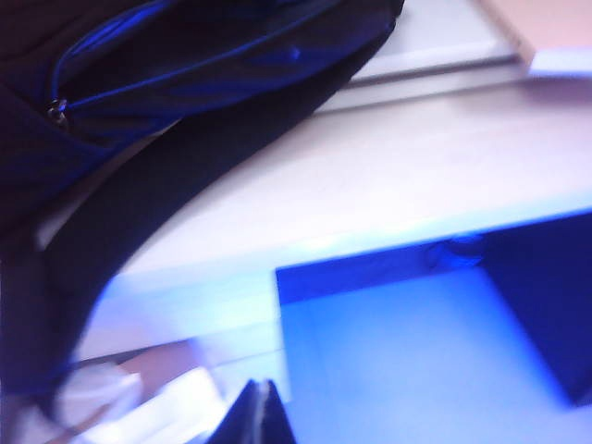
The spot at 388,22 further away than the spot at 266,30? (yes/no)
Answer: Yes.
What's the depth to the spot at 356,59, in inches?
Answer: 13.5in.
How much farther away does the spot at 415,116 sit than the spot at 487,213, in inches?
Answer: 3.4in.
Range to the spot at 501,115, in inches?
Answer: 16.1in.
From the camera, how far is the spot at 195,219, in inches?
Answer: 11.8in.
